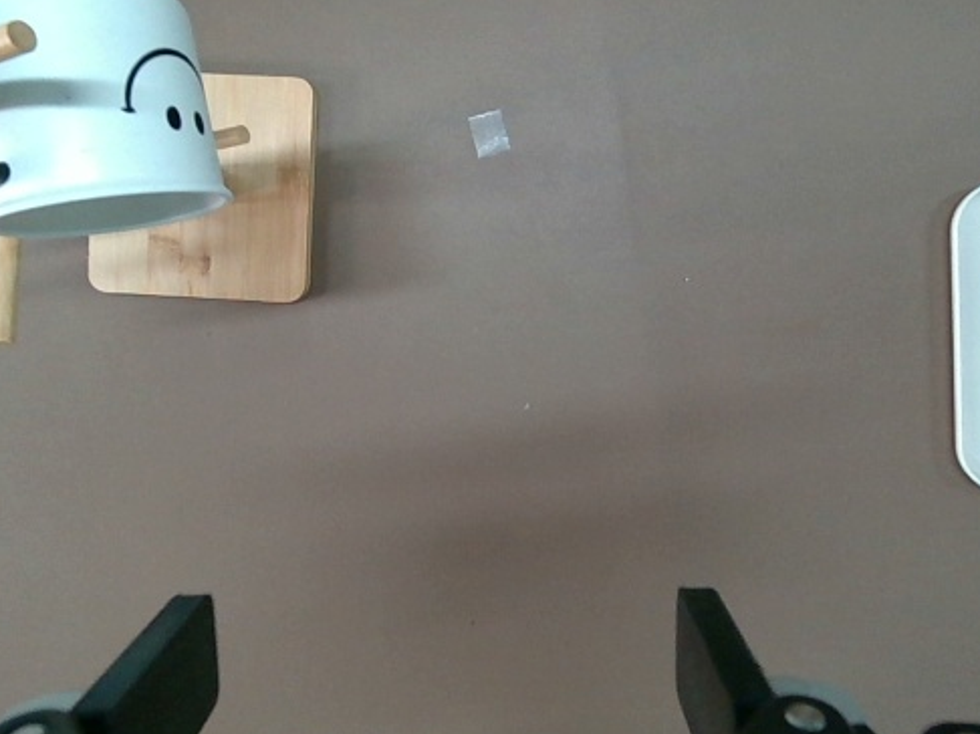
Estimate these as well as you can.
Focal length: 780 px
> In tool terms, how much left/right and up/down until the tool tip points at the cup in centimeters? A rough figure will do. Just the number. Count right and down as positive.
[-14, -12]
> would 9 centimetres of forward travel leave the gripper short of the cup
yes
